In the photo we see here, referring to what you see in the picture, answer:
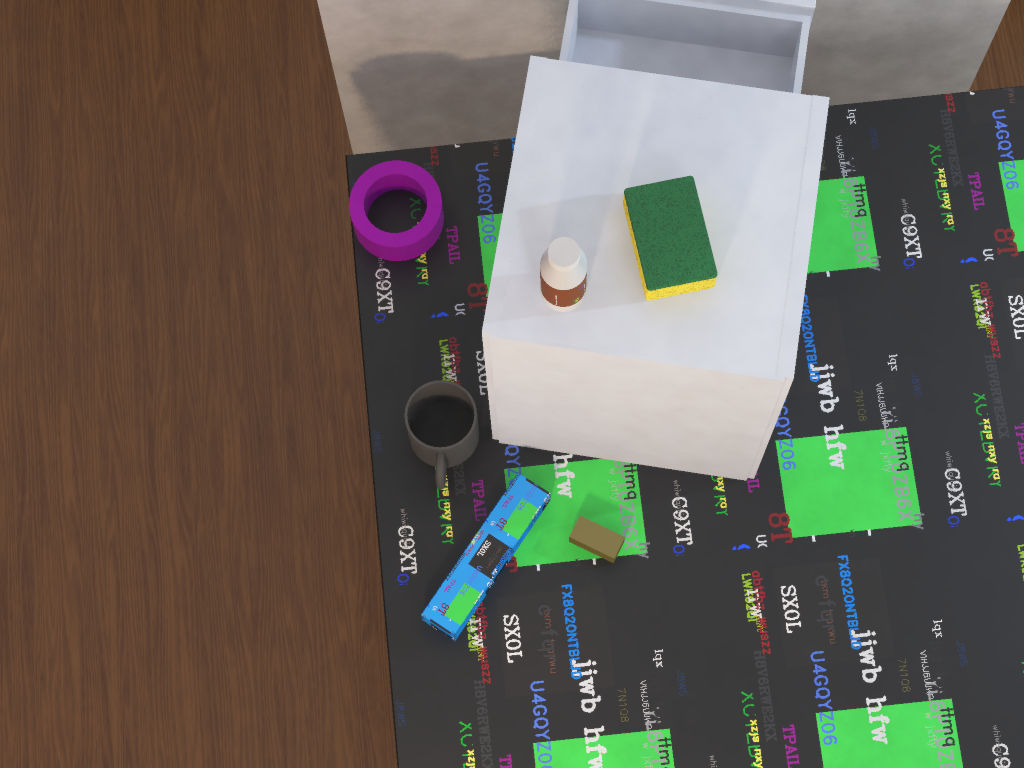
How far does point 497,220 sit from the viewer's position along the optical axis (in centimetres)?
242.4

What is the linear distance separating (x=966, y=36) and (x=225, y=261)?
127.9 centimetres

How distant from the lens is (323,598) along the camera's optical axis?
312.8 cm

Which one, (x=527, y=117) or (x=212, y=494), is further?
(x=212, y=494)

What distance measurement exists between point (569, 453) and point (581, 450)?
0.026m

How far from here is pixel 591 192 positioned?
2.007 m

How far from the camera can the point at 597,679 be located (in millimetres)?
2259

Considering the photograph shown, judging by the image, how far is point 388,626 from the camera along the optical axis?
7.484 feet

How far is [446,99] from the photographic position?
2.680m

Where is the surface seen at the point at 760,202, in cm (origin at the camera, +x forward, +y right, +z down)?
(200.0, 24.9, -18.2)

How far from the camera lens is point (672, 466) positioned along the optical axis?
91.22 inches

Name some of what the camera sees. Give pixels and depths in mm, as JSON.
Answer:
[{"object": "sponge", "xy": [669, 238], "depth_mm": 1953}]

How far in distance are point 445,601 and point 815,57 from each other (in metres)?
0.936

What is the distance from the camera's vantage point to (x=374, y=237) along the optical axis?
236.9cm

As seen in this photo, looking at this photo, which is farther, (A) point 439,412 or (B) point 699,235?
(A) point 439,412

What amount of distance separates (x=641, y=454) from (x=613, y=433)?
0.078 meters

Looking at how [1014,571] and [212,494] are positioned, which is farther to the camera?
[212,494]

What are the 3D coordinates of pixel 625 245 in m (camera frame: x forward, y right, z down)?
(1.990, 0.113, -0.138)
